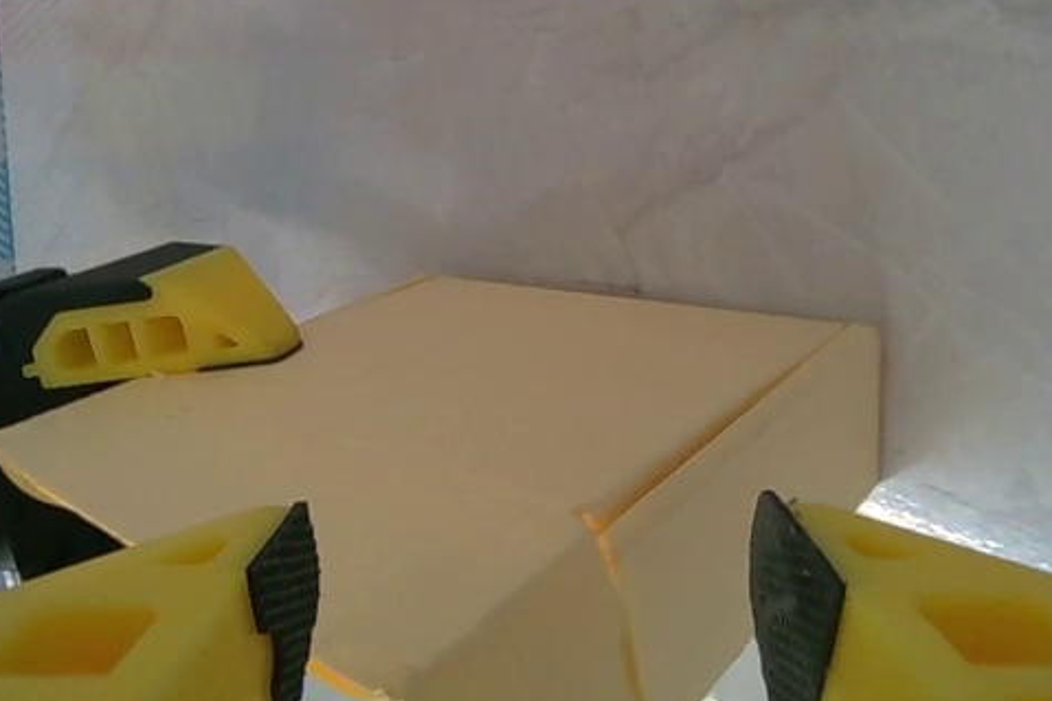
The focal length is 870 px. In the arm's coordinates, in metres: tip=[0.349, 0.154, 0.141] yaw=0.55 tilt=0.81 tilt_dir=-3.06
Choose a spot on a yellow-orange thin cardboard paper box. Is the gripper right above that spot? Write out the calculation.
Yellow-orange thin cardboard paper box: at (532, 469)
Spot straight below the gripper: (947, 325)
Offset right in the image ~ -0.036 m
Offset up in the image ~ -0.012 m
Image right, in the arm's axes = (cos(yaw), sin(yaw)) = (cos(0.55), sin(0.55)) = (0.853, 0.523)
Image up, in the arm's axes = (-sin(yaw), cos(yaw)) = (-0.523, 0.853)
Move = offset right * image right + offset up * image up = -0.036 * (0.853, 0.523) + (-0.012) * (-0.523, 0.853) = (-0.024, -0.029) m
New position = tip + move = (0.349, 0.154) + (-0.024, -0.029) = (0.325, 0.125) m
Length of the move = sqrt((-0.024)**2 + (-0.029)**2) = 0.038 m
Lined up (within 0.02 m)? 0.038 >= 0.02, so no
